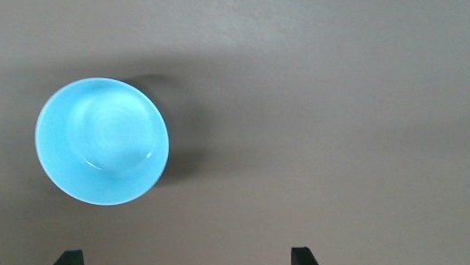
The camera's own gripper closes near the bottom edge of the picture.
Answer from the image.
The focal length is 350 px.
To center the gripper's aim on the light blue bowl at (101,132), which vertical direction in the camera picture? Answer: up
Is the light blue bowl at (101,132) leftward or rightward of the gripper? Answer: left
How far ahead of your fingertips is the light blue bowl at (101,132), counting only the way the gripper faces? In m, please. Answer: 0.21
